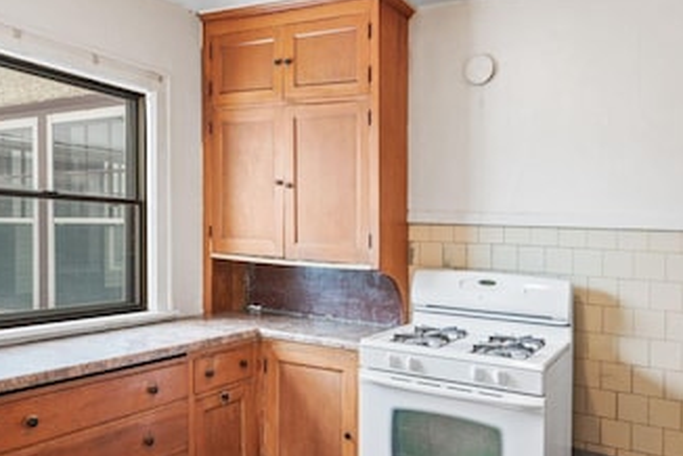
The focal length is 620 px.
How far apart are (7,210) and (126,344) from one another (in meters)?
0.80

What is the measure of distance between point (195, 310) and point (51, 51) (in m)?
1.46

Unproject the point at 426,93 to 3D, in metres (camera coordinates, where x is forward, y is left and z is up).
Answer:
(3.16, -0.43, 0.68)

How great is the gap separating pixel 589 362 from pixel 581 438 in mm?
346

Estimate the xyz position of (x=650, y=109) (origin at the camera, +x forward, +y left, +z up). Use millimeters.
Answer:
(2653, -1309, 500)

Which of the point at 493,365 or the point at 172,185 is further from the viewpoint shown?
the point at 172,185

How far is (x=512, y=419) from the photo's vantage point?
223 cm

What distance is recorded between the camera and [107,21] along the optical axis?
9.30 feet

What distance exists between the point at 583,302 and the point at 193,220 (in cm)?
199

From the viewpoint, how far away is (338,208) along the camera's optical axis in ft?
9.83

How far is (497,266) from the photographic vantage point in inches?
117

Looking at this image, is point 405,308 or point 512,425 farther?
point 405,308

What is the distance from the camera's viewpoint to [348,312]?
332 centimetres

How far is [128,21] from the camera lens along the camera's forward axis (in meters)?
2.93

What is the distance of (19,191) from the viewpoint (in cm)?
258

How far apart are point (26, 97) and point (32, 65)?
0.17 metres

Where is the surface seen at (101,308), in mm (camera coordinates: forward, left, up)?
(2934, 1132, -382)

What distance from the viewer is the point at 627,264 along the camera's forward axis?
270 cm

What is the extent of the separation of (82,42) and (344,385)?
6.23ft

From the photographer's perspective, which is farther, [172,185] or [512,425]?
[172,185]

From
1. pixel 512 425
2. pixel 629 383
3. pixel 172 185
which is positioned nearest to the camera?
pixel 512 425

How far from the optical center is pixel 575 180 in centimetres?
282

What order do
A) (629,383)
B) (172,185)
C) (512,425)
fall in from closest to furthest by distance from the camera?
(512,425) → (629,383) → (172,185)
